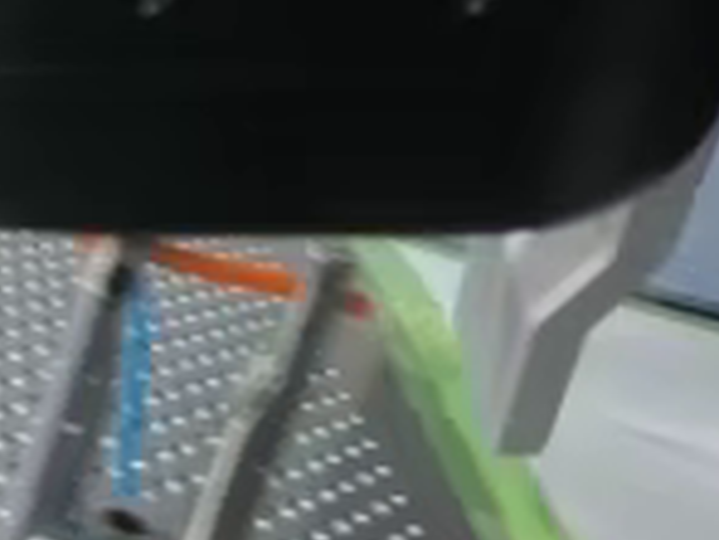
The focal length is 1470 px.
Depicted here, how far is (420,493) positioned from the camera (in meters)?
0.540

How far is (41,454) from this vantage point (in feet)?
0.597

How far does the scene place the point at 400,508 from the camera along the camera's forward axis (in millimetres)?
522

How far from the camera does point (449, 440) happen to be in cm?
60.2

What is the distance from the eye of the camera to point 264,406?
0.186 m

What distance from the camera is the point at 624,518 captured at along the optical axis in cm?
60.5

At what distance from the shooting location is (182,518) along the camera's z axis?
45.5 centimetres

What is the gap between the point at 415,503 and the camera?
1.749 feet

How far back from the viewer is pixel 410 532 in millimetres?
509
